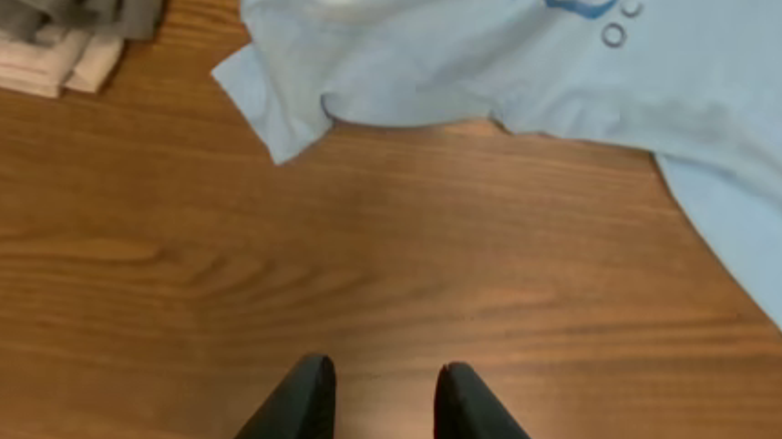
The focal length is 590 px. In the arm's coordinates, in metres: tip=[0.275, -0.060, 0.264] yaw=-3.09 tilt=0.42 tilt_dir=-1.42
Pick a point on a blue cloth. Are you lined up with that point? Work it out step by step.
Blue cloth: at (691, 2)
Spot straight below the gripper: (406, 216)
Offset right in the image ≈ 0.167 m
Offset up in the image ≈ 0.130 m
Image right, in the arm's axes = (cos(yaw), sin(yaw)) = (cos(-3.09), sin(-3.09)) = (-0.999, -0.052)
Image up, in the arm's axes = (-sin(yaw), cos(yaw)) = (0.052, -0.999)
Move = offset right × image right + offset up × image up = 0.167 × (-0.999, -0.052) + 0.130 × (0.052, -0.999) = (-0.160, -0.139) m
New position = tip + move = (0.275, -0.060) + (-0.160, -0.139) = (0.115, -0.199) m
Length of the move = √((-0.160)² + (-0.139)²) = 0.212 m
Lined up (within 0.02 m)? 0.212 ≥ 0.02, so no
